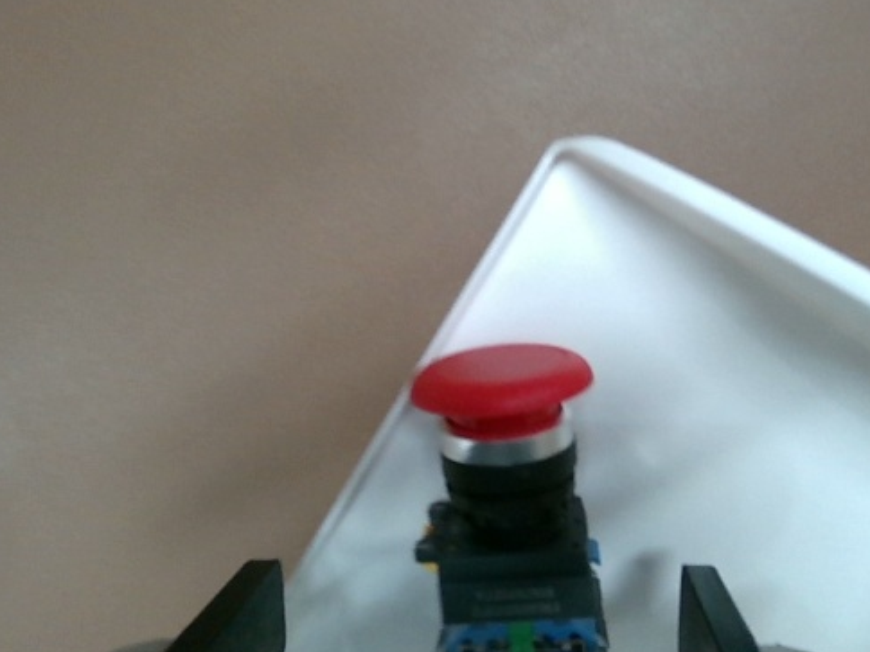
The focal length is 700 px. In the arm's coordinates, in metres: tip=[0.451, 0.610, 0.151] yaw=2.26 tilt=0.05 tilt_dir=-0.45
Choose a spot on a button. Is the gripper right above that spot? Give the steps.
Button: at (509, 527)
Where the gripper would land: (489, 584)
Offset right in the picture: about 0.007 m
Offset up in the picture: about 0.019 m
Picture right, in the arm's axes = (cos(yaw), sin(yaw)) = (cos(2.26), sin(2.26)) = (-0.636, 0.772)
Picture up, in the arm's axes = (-sin(yaw), cos(yaw)) = (-0.772, -0.636)
Move = offset right * picture right + offset up * picture up = 0.007 * (-0.636, 0.772) + 0.019 * (-0.772, -0.636) = (-0.019, -0.007) m
New position = tip + move = (0.451, 0.610) + (-0.019, -0.007) = (0.432, 0.603) m
Distance to move = sqrt((-0.019)^2 + (-0.007)^2) = 0.02025 m
Lined up (within 0.02 m)? 0.02025 >= 0.02, so no
